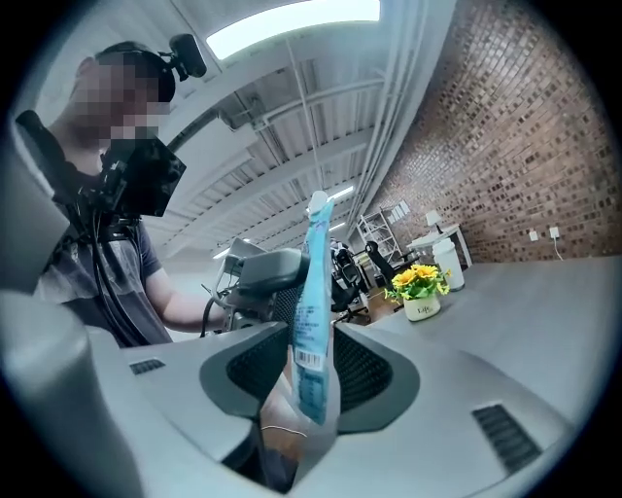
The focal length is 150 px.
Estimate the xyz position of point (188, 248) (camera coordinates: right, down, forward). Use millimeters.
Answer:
(-3459, -8, 3426)

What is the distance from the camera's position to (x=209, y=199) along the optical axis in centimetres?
229.9

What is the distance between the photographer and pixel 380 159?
2.651 meters

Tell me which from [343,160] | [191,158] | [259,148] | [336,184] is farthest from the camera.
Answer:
[336,184]

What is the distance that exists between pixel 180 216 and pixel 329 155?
2.982 metres

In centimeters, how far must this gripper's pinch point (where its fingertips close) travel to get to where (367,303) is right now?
298.0

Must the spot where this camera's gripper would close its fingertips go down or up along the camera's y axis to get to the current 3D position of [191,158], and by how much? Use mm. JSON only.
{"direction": "up", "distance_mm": 1035}

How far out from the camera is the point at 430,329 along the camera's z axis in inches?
12.51

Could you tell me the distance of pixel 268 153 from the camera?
1.974 m

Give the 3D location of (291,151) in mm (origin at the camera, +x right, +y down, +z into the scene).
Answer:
(-320, -1589, 2117)

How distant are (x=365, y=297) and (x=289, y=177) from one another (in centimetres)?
290.4

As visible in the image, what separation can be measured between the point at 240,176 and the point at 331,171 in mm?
1998

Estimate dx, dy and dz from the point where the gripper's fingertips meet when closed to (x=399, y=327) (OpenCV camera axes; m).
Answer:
(0.302, 0.207, 0.301)

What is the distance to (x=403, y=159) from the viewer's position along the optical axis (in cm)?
210.1

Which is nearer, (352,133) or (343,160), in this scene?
(352,133)

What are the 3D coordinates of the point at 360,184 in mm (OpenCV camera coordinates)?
(1255, -1640, 3441)

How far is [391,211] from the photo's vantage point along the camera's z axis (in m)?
3.465

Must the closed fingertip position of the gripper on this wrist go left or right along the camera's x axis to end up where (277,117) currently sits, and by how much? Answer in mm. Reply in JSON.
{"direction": "left", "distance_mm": 344}

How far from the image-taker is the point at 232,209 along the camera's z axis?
96.75 inches

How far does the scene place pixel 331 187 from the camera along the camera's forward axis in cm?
382.5

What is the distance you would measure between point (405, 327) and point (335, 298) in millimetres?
1674

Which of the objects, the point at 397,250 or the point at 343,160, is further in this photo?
the point at 397,250

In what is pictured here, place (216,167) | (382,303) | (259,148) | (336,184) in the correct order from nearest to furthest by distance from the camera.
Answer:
1. (216,167)
2. (259,148)
3. (382,303)
4. (336,184)

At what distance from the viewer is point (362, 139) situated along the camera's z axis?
211.2 centimetres

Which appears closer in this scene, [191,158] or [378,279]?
[191,158]

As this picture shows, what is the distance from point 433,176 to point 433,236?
0.907 meters

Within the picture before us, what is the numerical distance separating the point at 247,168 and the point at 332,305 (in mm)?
2513
